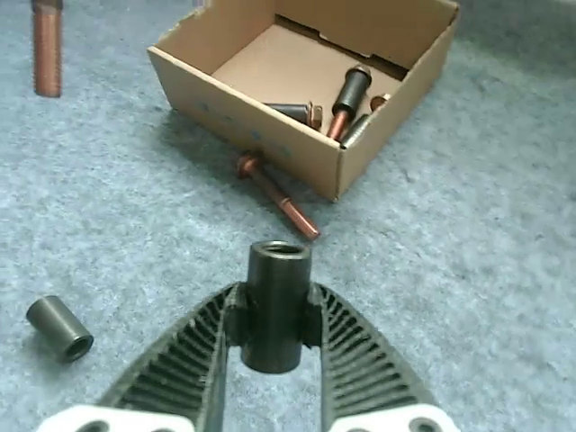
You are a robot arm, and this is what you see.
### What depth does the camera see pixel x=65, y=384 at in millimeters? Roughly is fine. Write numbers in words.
Two hundred five millimetres

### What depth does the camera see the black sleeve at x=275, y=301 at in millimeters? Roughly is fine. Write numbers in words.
One hundred twelve millimetres

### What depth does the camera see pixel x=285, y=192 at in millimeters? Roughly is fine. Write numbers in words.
Two hundred sixty-four millimetres

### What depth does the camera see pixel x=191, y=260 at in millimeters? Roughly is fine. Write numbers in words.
Two hundred forty millimetres

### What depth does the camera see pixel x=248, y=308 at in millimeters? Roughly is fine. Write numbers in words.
One hundred sixteen millimetres

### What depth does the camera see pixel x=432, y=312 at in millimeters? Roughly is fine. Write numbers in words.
Two hundred eighteen millimetres

